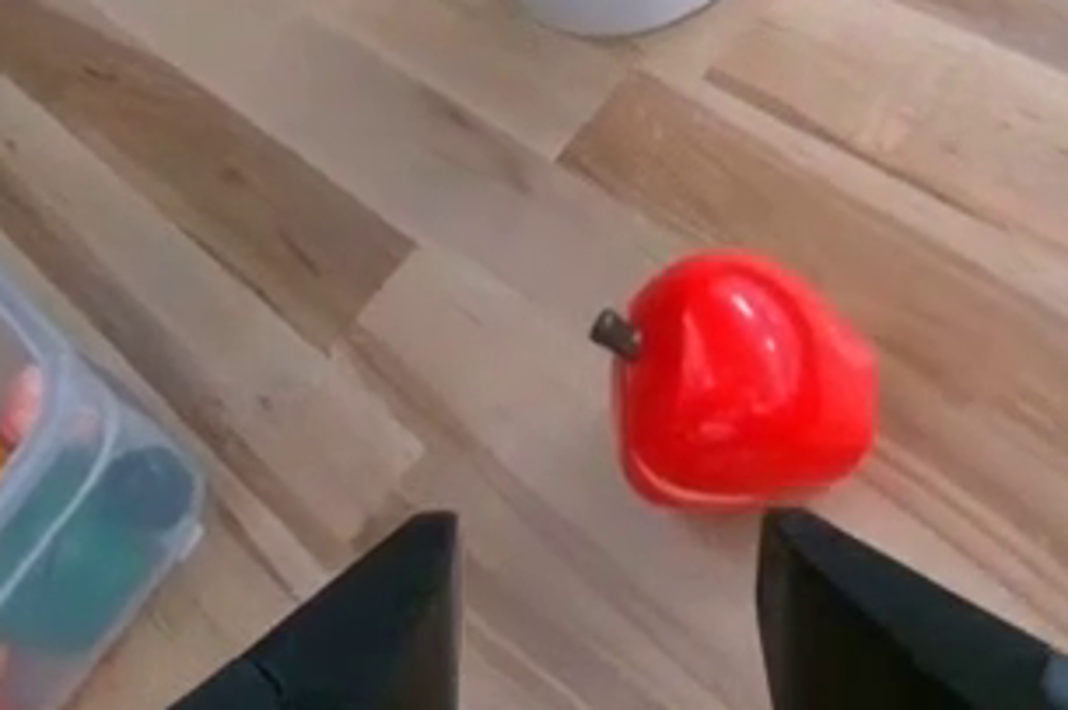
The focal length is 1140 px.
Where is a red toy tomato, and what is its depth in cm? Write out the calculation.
Pixel: (747, 365)
Edges: (613, 405), (865, 349)
Size in pixels = √((865 - 613)² + (405 - 349)²) = 258 px
True size ≈ 5.7 cm
Depth = focal length × true size / size in pixels = 1140 × 5.7 / 258 = 25.2 cm
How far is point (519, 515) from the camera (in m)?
0.30
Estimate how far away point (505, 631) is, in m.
0.29
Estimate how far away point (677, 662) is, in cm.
26.9
